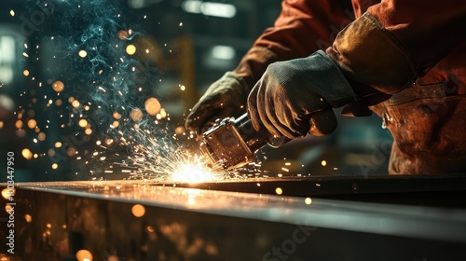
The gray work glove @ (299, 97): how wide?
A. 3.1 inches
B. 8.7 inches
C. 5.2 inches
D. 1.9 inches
C
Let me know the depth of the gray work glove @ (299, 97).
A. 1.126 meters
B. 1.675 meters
A
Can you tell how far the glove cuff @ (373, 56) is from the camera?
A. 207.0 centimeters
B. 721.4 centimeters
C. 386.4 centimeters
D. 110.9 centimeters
D
